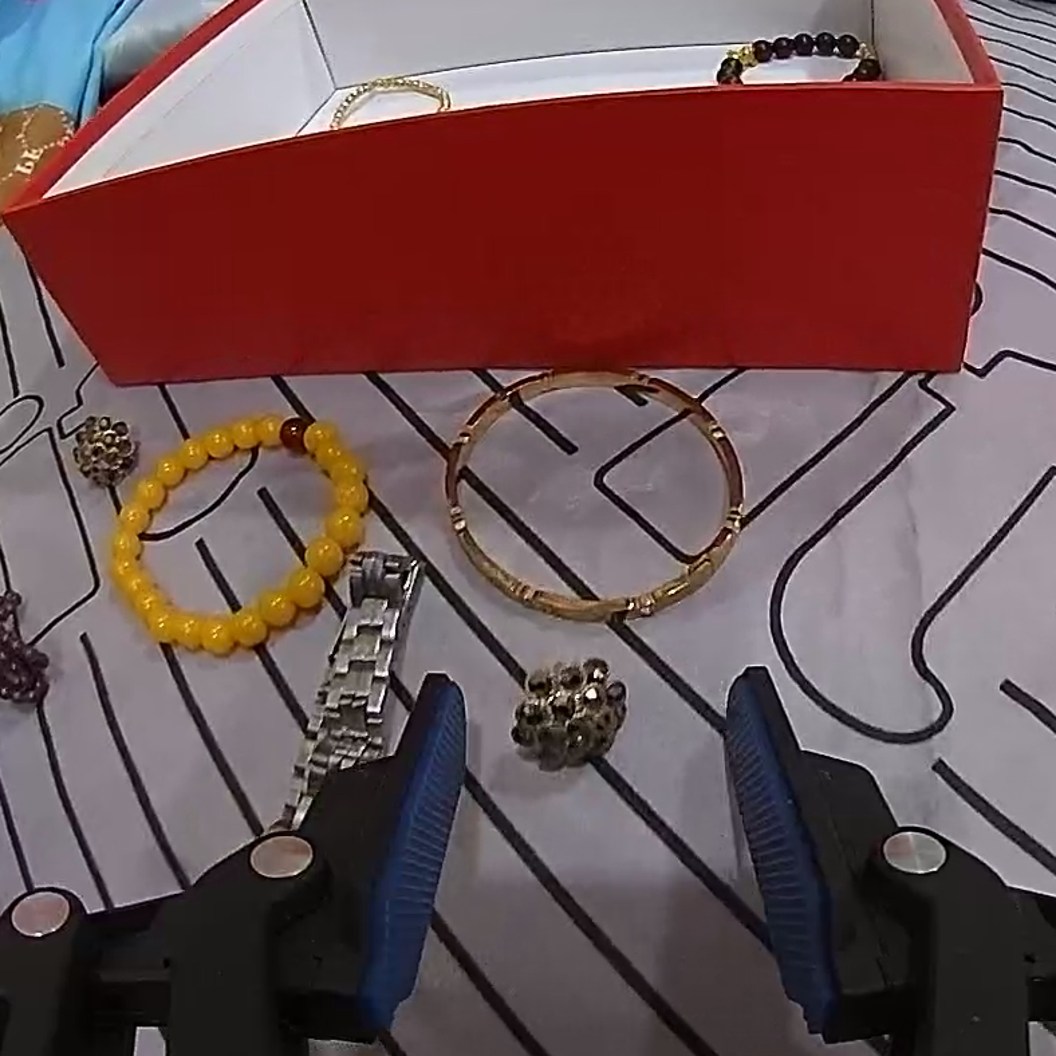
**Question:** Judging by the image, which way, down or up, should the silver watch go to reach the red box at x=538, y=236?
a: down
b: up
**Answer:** b: up

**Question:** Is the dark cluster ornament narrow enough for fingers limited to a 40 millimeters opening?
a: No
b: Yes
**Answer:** b: Yes

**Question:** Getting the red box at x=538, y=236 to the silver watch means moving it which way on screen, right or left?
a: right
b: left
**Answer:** b: left

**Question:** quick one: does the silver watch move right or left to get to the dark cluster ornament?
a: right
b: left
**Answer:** a: right

